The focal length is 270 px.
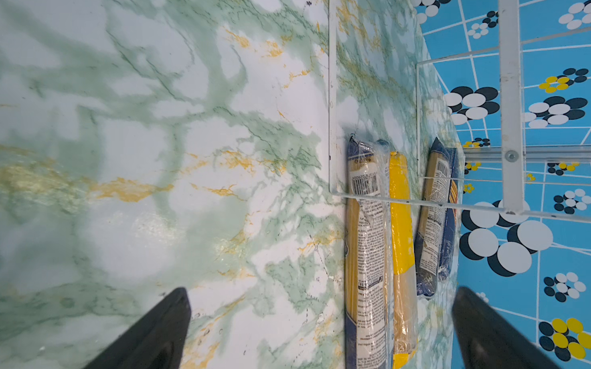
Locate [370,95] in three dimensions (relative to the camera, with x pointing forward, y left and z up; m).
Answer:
(0.342, -0.101, 0.113)

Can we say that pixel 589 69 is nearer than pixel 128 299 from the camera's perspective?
No

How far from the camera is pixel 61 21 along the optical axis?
124 millimetres

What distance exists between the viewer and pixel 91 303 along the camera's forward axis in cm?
14.7

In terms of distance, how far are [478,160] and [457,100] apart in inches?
10.62

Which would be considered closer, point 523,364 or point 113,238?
point 523,364

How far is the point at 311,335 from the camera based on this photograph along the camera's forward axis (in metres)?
0.276

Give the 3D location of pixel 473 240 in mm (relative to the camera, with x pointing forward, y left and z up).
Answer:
(804, -547, -156)

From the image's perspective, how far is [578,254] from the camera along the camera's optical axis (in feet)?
2.133

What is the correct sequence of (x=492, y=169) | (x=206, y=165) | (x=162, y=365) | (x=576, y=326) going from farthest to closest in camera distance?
(x=492, y=169) → (x=576, y=326) → (x=206, y=165) → (x=162, y=365)

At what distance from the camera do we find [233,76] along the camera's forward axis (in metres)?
0.190

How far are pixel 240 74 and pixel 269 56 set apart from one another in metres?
0.034

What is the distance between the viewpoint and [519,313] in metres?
0.693

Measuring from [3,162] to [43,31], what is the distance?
54mm

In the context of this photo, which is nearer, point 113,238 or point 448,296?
point 113,238

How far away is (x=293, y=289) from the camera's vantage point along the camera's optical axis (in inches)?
9.99

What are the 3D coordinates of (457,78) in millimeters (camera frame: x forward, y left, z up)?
(623, -412, 252)

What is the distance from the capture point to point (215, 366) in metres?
0.201

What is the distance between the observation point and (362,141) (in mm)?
288

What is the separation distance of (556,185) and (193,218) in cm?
97.1

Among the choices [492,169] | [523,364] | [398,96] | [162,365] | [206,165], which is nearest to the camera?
[523,364]

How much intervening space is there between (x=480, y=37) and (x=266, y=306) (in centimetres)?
62.8

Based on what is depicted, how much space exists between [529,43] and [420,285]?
1.657 ft
